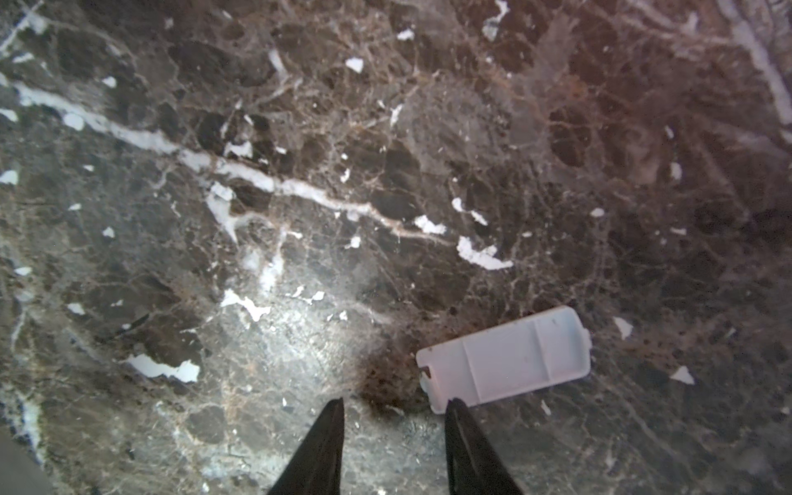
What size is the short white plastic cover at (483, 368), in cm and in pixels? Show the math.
Real size ≈ 6.5 cm
Endpoints: (422, 388), (589, 336)
Size in the image = √((589 - 422)² + (388 - 336)²) = 175 px
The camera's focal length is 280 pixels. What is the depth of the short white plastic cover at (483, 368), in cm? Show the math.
Depth = focal length × real size / size in the image = 280 × 6.5 / 175 = 10.4 cm
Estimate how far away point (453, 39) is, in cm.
9.8
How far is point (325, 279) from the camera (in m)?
0.107
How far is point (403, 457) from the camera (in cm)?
11.2
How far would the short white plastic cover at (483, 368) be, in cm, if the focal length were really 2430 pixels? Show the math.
Depth = focal length × real size / size in the image = 2430 × 6.5 / 175 = 90.3 cm
